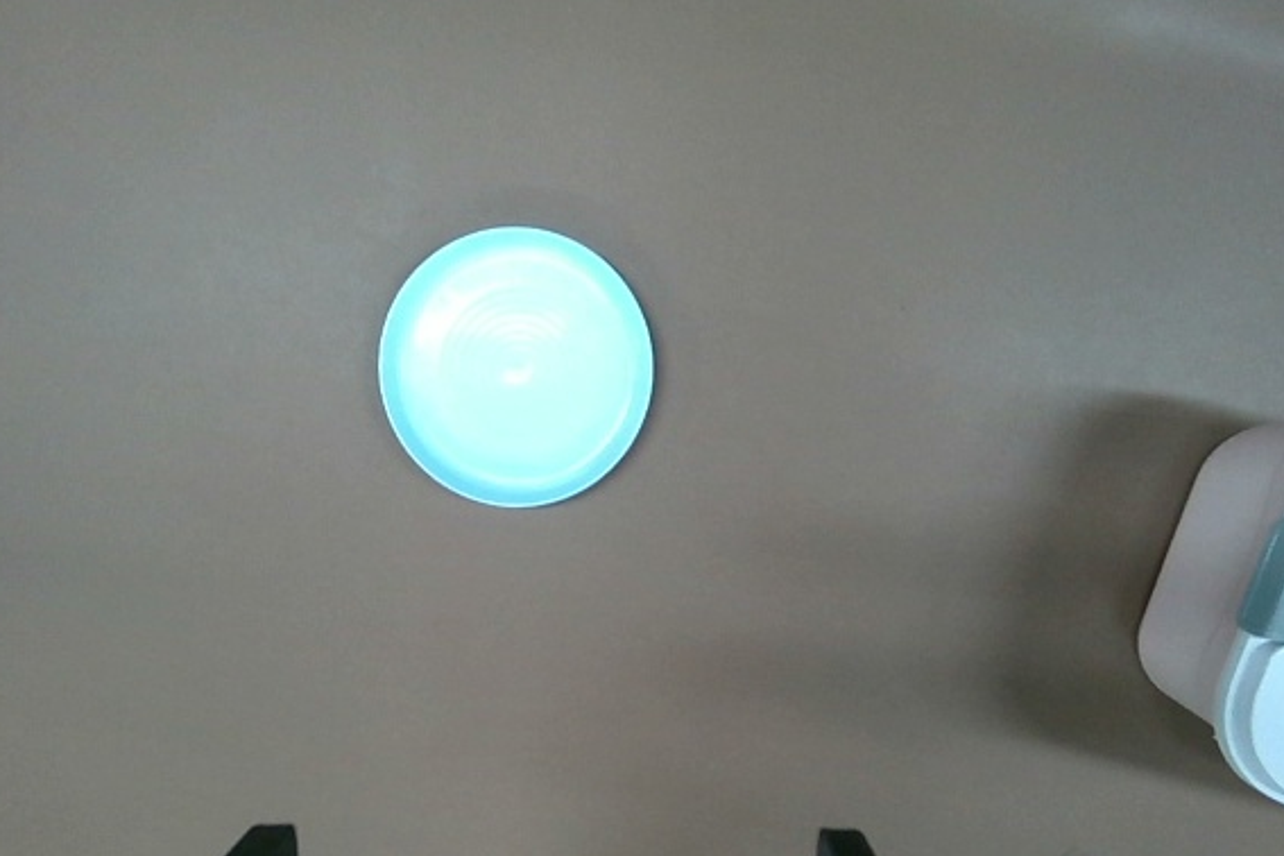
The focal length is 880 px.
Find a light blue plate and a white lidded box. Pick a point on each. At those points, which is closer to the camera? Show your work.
Light blue plate: pixel (517, 367), depth ≈ 59.8 cm
White lidded box: pixel (1262, 651), depth ≈ 46.8 cm
Compare the depths: 46.8 < 59.8
Closer: white lidded box
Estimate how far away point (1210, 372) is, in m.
0.593
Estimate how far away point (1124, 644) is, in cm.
62.6
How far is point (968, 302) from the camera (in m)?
0.591
